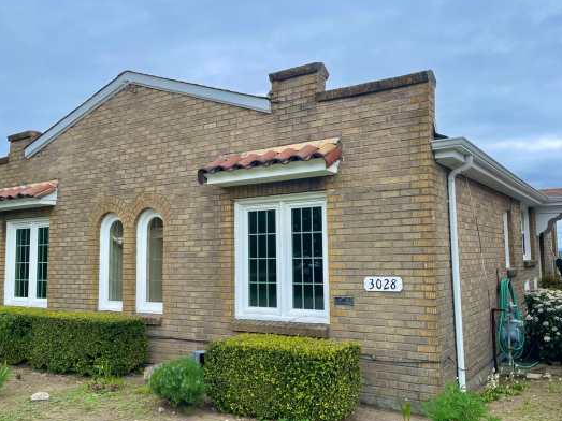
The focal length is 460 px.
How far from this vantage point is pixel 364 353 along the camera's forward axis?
228 inches

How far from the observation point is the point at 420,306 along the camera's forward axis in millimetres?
5486

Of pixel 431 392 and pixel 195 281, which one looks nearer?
pixel 431 392

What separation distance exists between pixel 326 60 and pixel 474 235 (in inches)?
140

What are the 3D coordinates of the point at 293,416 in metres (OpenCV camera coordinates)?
(0.14, 2.28, 5.06)

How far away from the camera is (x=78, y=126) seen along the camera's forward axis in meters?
9.51

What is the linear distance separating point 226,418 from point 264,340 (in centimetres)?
99

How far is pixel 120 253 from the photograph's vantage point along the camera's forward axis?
348 inches

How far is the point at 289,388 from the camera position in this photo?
511cm

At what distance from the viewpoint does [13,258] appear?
1028 cm

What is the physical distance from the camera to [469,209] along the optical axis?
7.03m

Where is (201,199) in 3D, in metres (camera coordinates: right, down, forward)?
(-1.29, -0.18, 7.46)

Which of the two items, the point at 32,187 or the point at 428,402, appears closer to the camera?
the point at 428,402

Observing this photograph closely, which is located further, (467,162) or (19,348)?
(19,348)

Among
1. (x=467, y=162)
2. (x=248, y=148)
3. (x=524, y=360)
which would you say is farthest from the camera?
(x=524, y=360)

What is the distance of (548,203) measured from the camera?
11969 mm

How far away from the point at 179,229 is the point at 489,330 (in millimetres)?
5453

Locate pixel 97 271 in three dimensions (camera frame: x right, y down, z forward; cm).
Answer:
(-347, 115, 870)

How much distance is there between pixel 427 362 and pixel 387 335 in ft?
1.81

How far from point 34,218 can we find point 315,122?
684cm

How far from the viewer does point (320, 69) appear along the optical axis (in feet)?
21.7

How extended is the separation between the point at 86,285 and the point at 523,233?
1040 cm

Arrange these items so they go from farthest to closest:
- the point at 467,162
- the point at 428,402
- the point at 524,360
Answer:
the point at 524,360 → the point at 467,162 → the point at 428,402
